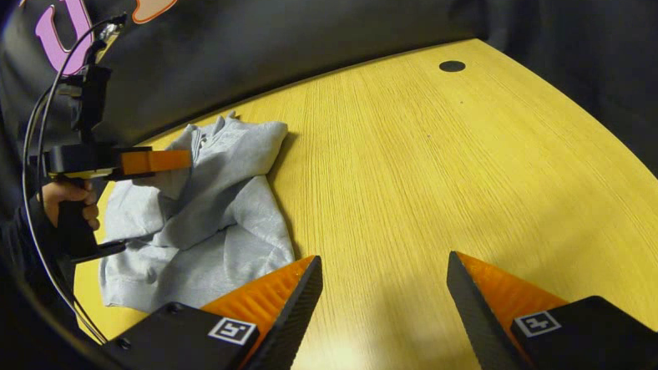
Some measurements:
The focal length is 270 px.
Judging by eye, the sweatshirt at (228, 225) is 33.8 cm from the camera.
When the spot at (316, 2) and the spot at (511, 185) are compared by camera distance, the farther is the spot at (316, 2).
The spot at (316, 288) lies at roughly 14.1 cm from the camera.
Measured point to point, the sweatshirt at (228, 225) and the spot at (316, 2) are 51.2 cm apart.
The spot at (387, 93) is farther from the camera than the spot at (286, 249) by 16.2 cm.
The distance of the spot at (286, 249) from the spot at (511, 185) is about 25.9 cm.
The camera is separated from the spot at (291, 124) by 48.2 cm.
The image puts the spot at (320, 123) at a depth of 45.4 cm.
